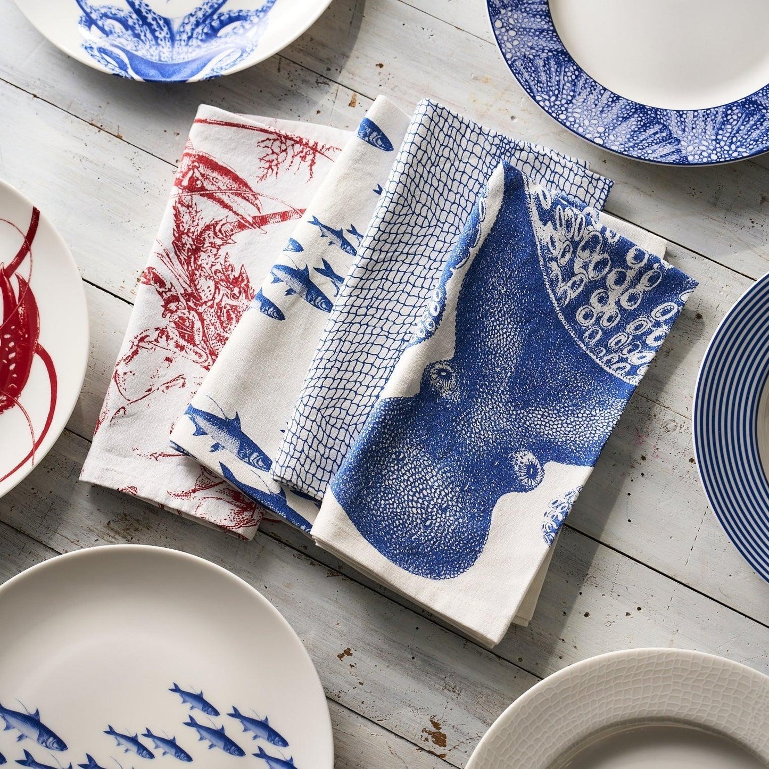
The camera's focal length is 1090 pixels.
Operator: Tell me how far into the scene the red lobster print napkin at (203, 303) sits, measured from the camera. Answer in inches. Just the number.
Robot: 26.0
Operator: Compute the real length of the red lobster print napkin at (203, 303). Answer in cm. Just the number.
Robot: 24.0
